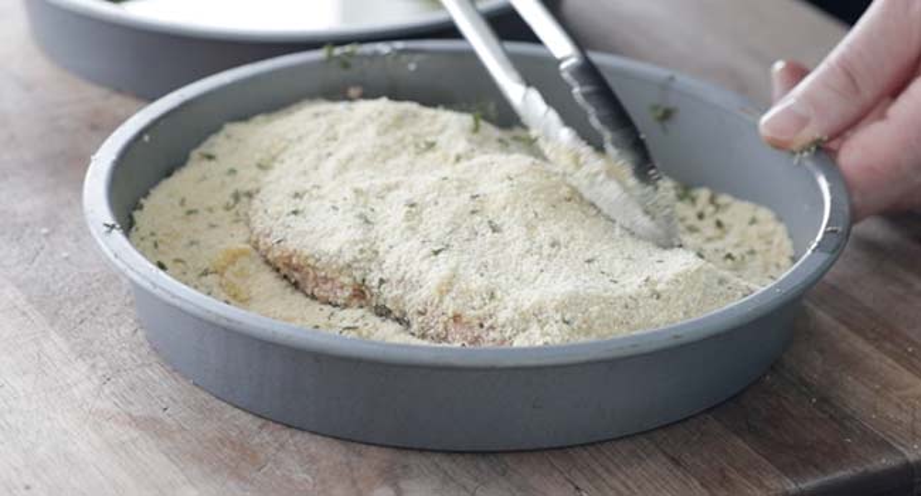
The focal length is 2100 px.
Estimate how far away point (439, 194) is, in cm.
71.3
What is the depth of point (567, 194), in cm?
71.5
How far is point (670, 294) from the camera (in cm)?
66.7
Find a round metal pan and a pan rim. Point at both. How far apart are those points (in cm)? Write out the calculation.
Round metal pan: pixel (469, 376), depth ~ 62.3 cm
Pan rim: pixel (435, 352), depth ~ 61.5 cm
Difference in the image plane ~ 1.3 cm
Depth difference = 62.3 - 61.5 = 0.8 cm
Total distance = sqrt(difference in the image plane**2 + depth difference**2) = sqrt(1.3**2 + 0.8**2) = 1.5 cm
